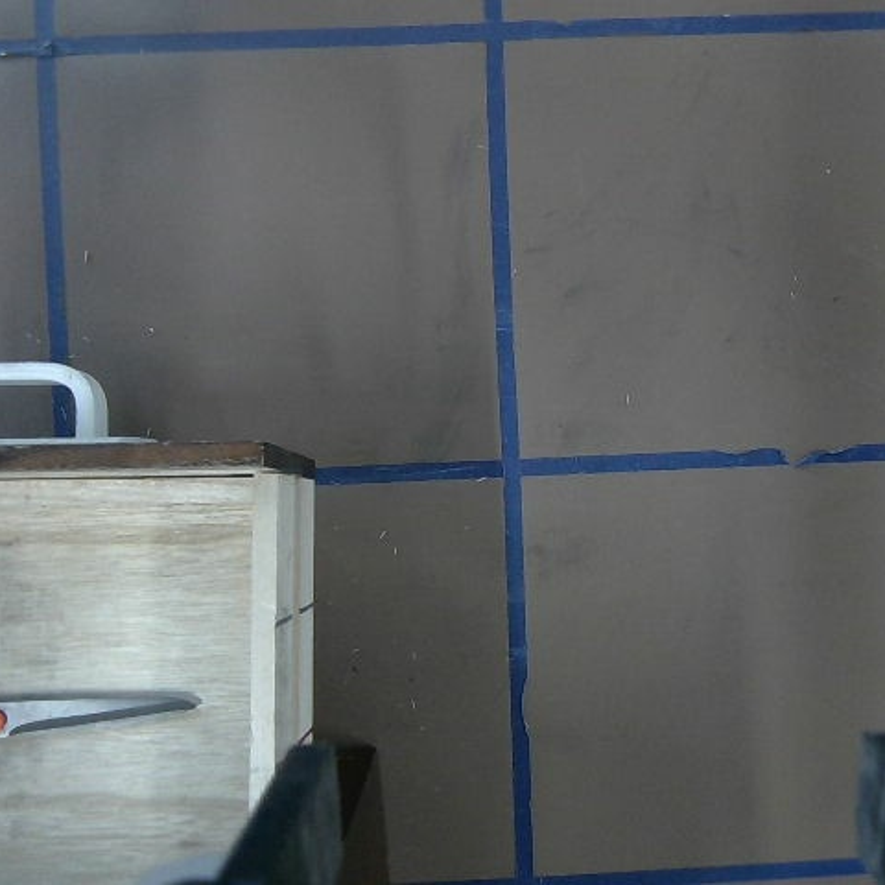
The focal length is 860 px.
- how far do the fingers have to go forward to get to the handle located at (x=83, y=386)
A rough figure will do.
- 18 centimetres
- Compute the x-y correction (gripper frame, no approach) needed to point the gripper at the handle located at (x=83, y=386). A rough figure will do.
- left by 19 centimetres; up by 6 centimetres
